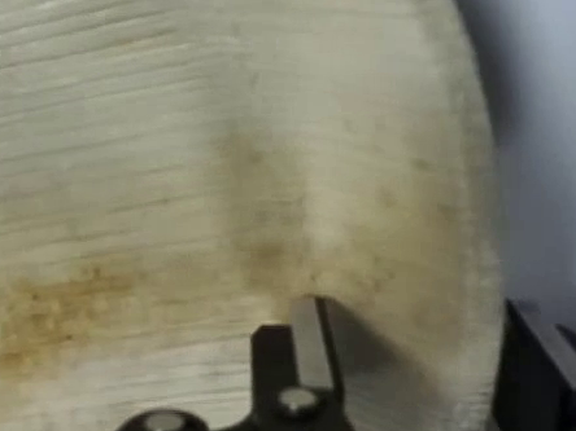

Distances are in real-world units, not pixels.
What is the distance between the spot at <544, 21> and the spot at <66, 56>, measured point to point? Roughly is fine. Around 98 mm.
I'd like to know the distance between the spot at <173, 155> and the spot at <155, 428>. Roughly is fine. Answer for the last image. roughly 80 mm
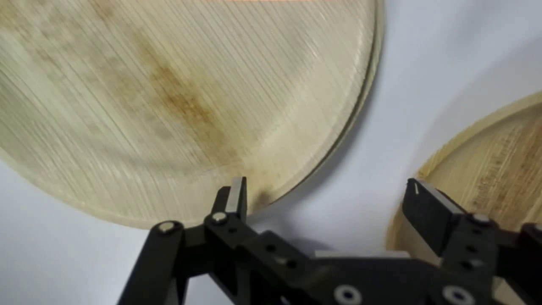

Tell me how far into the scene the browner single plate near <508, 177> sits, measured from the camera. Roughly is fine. That's 215 mm.
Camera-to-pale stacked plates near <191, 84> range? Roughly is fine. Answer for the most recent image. Approximately 185 mm.
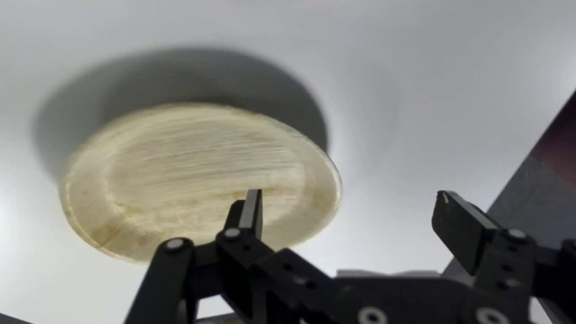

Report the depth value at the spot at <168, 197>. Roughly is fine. I'd estimate 320 mm.
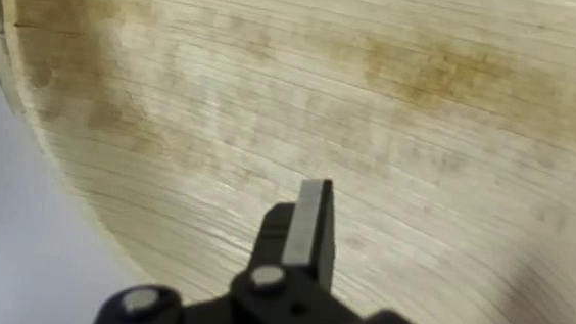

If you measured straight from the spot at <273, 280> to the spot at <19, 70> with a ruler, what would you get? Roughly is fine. Roughly 188 mm.
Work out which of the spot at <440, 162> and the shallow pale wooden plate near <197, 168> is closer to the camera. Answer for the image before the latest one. Going with the shallow pale wooden plate near <197, 168>.
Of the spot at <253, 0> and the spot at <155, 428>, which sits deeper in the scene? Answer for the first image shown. My answer is the spot at <253, 0>.
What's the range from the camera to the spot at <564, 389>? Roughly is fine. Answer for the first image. The depth is 160 mm.
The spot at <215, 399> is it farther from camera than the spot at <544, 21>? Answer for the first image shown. yes
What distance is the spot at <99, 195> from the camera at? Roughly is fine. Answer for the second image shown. Close to 202 mm.
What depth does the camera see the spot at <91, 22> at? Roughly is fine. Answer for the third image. That's 185 mm.
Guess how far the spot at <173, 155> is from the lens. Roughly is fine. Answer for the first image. It's about 204 mm away.
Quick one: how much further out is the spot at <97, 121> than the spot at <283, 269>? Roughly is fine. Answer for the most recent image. About 147 mm.
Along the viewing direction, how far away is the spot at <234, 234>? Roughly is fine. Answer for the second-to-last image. It's 112 mm away.
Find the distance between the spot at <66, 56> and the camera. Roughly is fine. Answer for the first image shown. Roughly 192 mm from the viewpoint.
